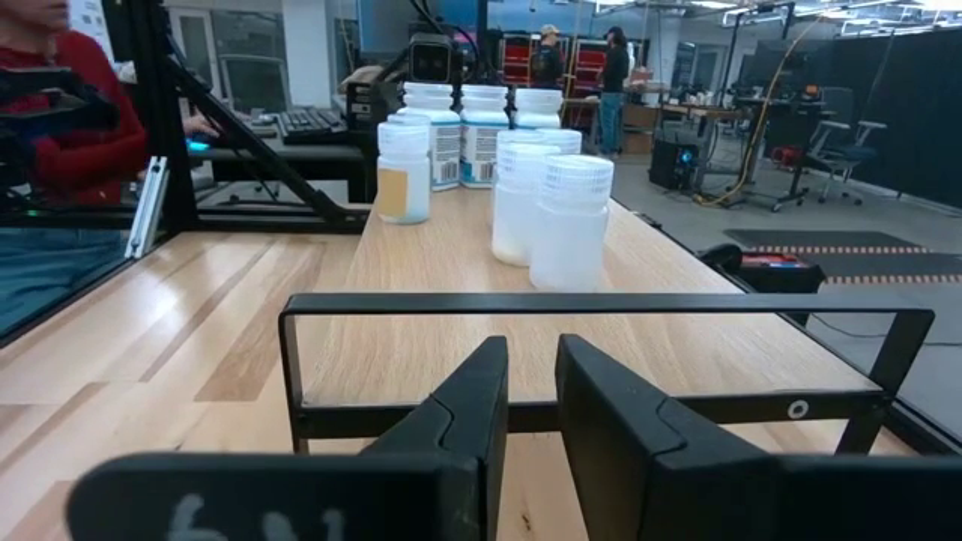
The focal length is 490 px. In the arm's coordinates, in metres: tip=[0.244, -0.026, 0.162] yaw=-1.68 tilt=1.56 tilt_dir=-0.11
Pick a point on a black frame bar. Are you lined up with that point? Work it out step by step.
Black frame bar: at (860, 404)
Spot straight below the gripper: below the picture
Offset right in the picture ≈ 0.124 m
Offset up in the picture ≈ 0.051 m
Picture right, in the arm's axes = (cos(yaw), sin(yaw)) = (cos(-1.68), sin(-1.68)) = (-0.109, -0.994)
Picture up, in the arm's axes = (-sin(yaw), cos(yaw)) = (0.994, -0.109)
Move = offset right × picture right + offset up × picture up = 0.124 × (-0.109, -0.994) + 0.051 × (0.994, -0.109) = (0.037, -0.129) m
Goal = tip + move = (0.244, -0.026) + (0.037, -0.129) = (0.281, -0.155) m
Distance to move = √(0.037² + (-0.129)²) = 0.134 m
Lined up (within 0.02 m)? 0.134 ≥ 0.02, so no
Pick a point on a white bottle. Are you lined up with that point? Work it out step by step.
White bottle: at (448, 151)
Spot straight below the gripper: below the picture
Offset right in the picture ≈ -0.049 m
Offset up in the picture ≈ 0.325 m
Picture right, in the arm's axes = (cos(yaw), sin(yaw)) = (cos(-1.68), sin(-1.68)) = (-0.109, -0.994)
Picture up, in the arm's axes = (-sin(yaw), cos(yaw)) = (0.994, -0.109)
Move = offset right × picture right + offset up × picture up = -0.049 × (-0.109, -0.994) + 0.325 × (0.994, -0.109) = (0.328, 0.013) m
Goal = tip + move = (0.244, -0.026) + (0.328, 0.013) = (0.572, -0.013) m
Distance to move = √(0.328² + 0.013²) = 0.328 m
Lined up (within 0.02 m)? 0.328 ≥ 0.02, so no
